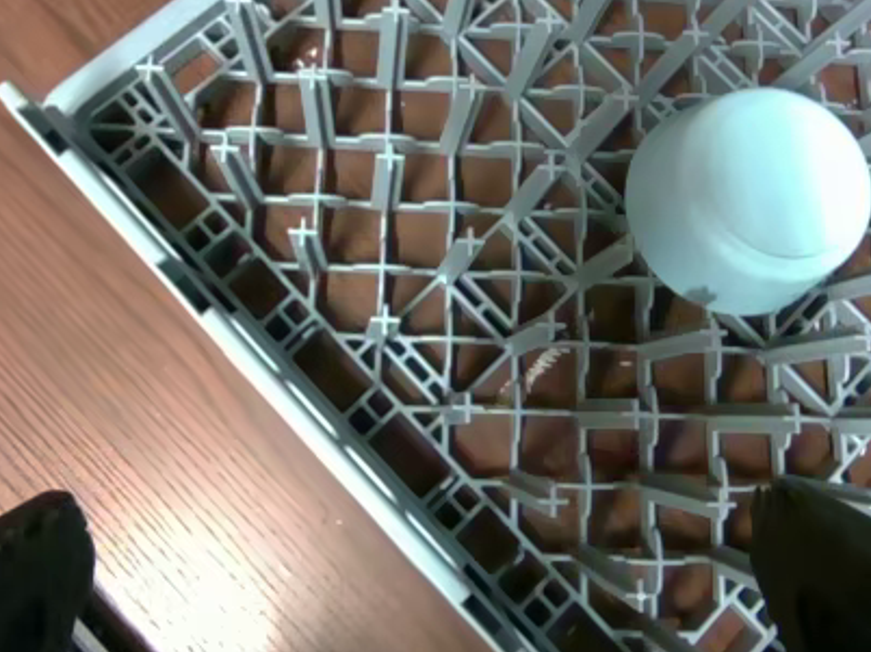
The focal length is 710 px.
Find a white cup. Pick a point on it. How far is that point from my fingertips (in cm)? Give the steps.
Where the fingertips would meet: pixel (401, 526), depth ≈ 9.5 cm
White cup: pixel (748, 180), depth ≈ 32.9 cm
Ahead = object depth − fingertip depth = 32.9 − 9.5 = 23.4 cm
Right of the fingertips ≈ 16.0 cm
Down from the fingertips ≈ -7.9 cm
Distance = √(ahead² + right² + down²) = √(23.4² + 16.0² + (-7.9)²) = 29.4 cm
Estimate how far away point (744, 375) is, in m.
0.404
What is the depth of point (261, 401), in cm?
38.3
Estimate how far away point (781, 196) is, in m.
0.329
